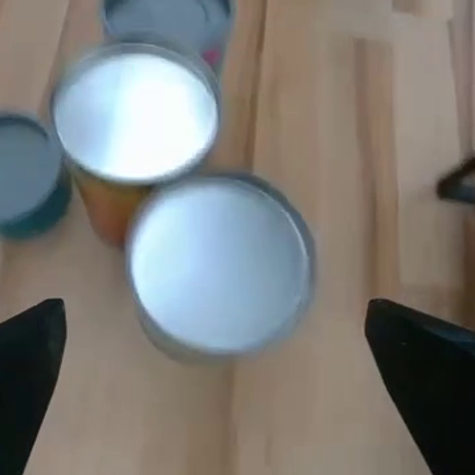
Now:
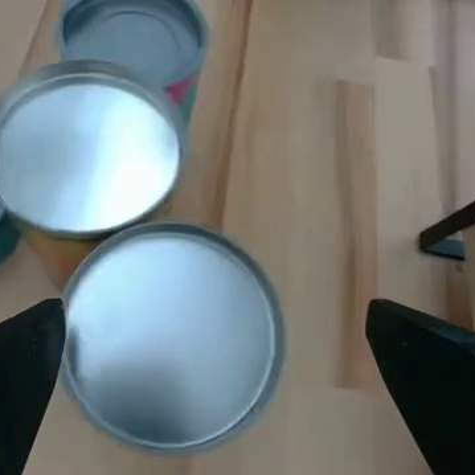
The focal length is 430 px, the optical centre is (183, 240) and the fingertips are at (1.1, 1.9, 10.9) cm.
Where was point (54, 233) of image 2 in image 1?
[114, 182]
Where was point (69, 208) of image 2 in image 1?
[125, 162]
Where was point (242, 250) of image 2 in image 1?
[278, 193]
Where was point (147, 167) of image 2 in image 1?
[188, 125]
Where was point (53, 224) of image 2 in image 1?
[113, 174]
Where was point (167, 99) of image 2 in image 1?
[204, 64]
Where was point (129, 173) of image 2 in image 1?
[174, 131]
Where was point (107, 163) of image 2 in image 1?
[155, 122]
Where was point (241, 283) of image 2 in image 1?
[278, 222]
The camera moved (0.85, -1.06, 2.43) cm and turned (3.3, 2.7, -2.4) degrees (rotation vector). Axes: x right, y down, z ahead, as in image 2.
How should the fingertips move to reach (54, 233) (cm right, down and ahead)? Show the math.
In image 1: (114, 182)
Lens distortion: small
Corrected for the turn = (114, 182) rotated by (-3.3, -2.7, 2.4) degrees = (96, 203)
Shift in x = 96 − 54 = 42 px
Pixels from centre = 96 − 183 = -87 px
Depth = (focal length × move right − pixels from centre × move ahead) ÷ shift = (430 × 0.85 − (-87) × 2.43) ÷ 42 = (365.5 − (-211.41)) ÷ 42 = 576.91 ÷ 42 = 13.7 cm
Right of the camera = (x − centre x) × depth ÷ focal length = (54 − 183) × 13.7 ÷ 430 = -4.1 cm
Down from the camera = (y − centre y) × depth ÷ focal length = (233 − 240) × 13.7 ÷ 430 = -0.2 cm
Offset = (right, down, depth) − fingertips = (-4.1, -0.2, 13.7) − (1.1, 1.9, 10.9) = (-5.2, -2.1, 2.8) cm
Between the fingers? no
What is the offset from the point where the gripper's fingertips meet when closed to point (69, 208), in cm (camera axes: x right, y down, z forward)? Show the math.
In image 1: (125, 162)
Lens distortion: small
Corrected for the turn = (125, 162) rotated by (-3.3, -2.7, 2.4) degrees = (108, 184)
Shift in x = 108 − 69 = 39 px
Pixels from centre = 108 − 183 = -75 px
Depth = (focal length × move right − pixels from centre × move ahead) ÷ shift = (430 × 0.85 − (-75) × 2.43) ÷ 39 = (365.5 − (-182.25)) ÷ 39 = 547.75 ÷ 39 = 14.0 cm
Right of the camera = (x − centre x) × depth ÷ focal length = (69 − 183) × 14.0 ÷ 430 = -3.7 cm
Down from the camera = (y − centre y) × depth ÷ focal length = (208 − 240) × 14.0 ÷ 430 = -1.0 cm
Offset = (right, down, depth) − fingertips = (-3.7, -1.0, 14.0) − (1.1, 1.9, 10.9) = (-4.8, -2.9, 3.1) cm
Between the fingers? no
